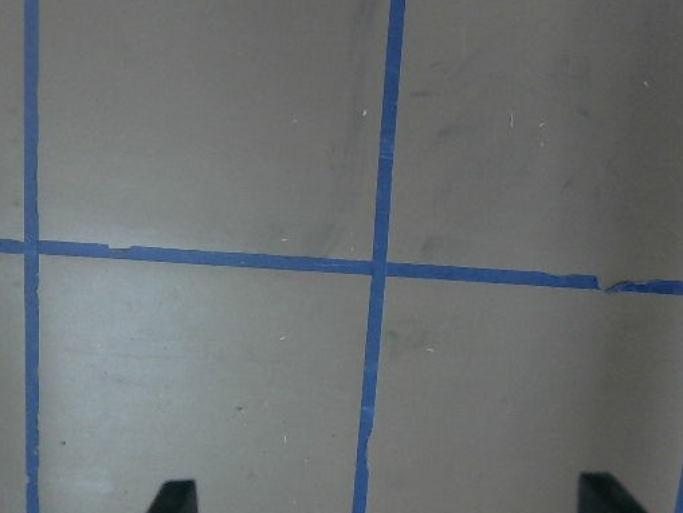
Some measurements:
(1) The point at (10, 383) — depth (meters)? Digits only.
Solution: 0.449
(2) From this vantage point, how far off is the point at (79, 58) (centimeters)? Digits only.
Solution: 41.7
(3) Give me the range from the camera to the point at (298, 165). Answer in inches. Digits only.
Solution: 16.8
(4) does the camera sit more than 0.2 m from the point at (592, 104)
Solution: Yes.
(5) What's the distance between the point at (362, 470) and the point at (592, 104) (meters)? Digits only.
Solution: 0.303
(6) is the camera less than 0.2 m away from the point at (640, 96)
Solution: No.
